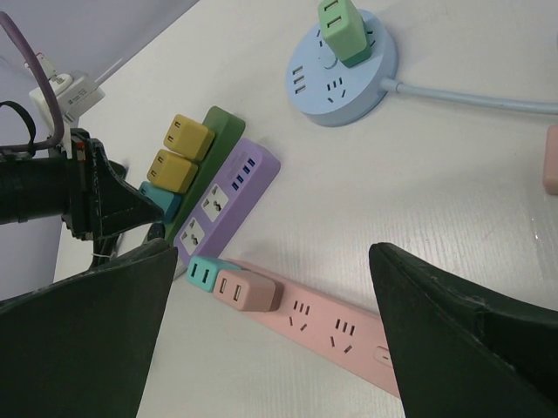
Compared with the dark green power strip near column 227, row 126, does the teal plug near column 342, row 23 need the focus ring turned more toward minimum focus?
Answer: yes
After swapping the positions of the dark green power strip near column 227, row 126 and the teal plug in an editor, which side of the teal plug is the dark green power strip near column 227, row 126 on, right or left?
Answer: right
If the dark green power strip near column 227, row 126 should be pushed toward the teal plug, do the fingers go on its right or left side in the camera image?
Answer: left
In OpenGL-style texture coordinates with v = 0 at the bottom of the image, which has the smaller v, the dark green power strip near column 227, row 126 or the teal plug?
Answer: the dark green power strip
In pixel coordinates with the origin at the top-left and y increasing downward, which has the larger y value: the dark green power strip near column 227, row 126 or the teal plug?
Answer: the dark green power strip
